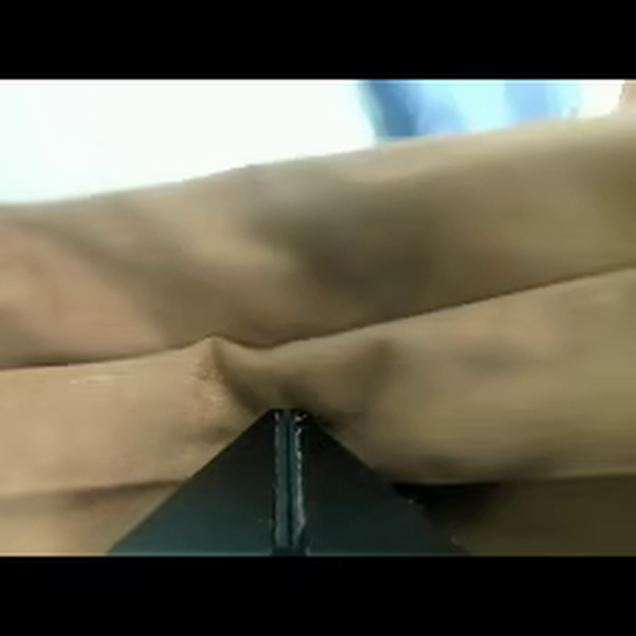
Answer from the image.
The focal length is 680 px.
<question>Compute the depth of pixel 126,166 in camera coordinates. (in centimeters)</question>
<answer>Somewhere near 22.8 cm.</answer>
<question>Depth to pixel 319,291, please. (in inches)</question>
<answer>5.5 in or so.</answer>
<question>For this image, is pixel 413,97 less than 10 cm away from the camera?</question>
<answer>No.</answer>
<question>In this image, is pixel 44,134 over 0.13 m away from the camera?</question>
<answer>Yes.</answer>
